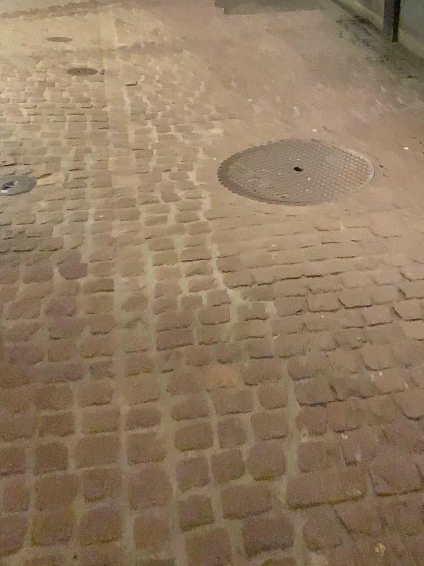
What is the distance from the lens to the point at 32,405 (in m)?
1.96

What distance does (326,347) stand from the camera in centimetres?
212

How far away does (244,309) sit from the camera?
231 cm

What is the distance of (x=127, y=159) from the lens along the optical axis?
341 cm

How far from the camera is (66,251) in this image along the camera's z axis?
267cm

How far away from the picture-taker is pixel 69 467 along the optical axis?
5.82ft

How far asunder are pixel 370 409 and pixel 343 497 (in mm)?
302

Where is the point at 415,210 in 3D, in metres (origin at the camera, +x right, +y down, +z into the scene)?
(0.80, -0.29, 2.83)

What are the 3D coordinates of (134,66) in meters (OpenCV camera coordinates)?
(-0.51, -1.41, 4.67)

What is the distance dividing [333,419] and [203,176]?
1.62 m

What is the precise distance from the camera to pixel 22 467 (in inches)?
69.9

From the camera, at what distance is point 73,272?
254 cm

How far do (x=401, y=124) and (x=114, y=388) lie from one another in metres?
2.31

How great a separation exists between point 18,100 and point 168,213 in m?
1.69

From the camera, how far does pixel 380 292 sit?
92.3 inches

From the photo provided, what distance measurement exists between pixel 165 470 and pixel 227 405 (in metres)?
0.26

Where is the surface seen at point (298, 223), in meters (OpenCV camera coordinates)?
(0.34, -0.23, 2.78)

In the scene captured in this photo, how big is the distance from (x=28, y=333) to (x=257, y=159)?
153cm
